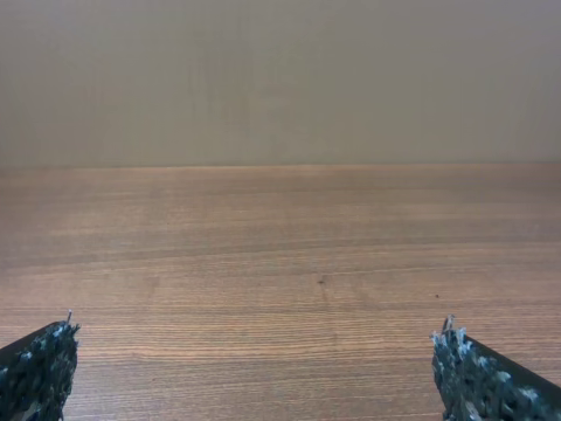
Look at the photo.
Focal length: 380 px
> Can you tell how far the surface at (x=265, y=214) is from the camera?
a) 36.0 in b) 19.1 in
b
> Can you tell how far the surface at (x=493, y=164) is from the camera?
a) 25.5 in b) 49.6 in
a
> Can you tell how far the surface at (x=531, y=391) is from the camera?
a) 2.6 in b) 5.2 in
a
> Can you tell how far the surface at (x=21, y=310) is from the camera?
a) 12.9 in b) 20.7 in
a
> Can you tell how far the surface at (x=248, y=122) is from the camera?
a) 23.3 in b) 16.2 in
a
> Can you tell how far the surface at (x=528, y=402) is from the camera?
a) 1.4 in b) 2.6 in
b
